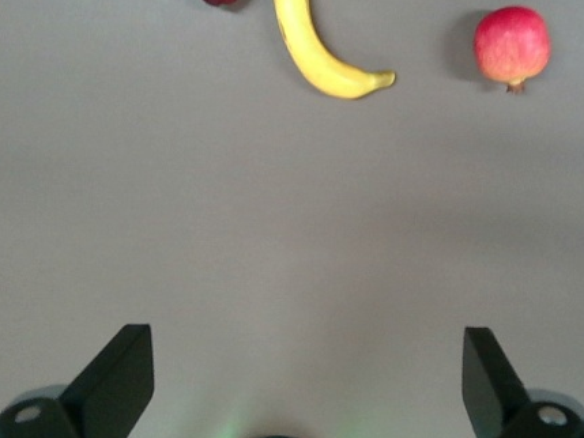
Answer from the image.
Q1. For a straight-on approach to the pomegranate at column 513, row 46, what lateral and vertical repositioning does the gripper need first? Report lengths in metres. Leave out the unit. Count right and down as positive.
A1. +0.179, -0.137

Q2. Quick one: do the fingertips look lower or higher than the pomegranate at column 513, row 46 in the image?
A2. lower

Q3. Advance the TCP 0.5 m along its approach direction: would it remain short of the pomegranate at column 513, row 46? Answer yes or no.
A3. no

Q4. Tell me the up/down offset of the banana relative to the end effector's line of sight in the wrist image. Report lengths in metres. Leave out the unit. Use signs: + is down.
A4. -0.112

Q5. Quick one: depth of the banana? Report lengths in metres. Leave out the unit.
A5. 0.563

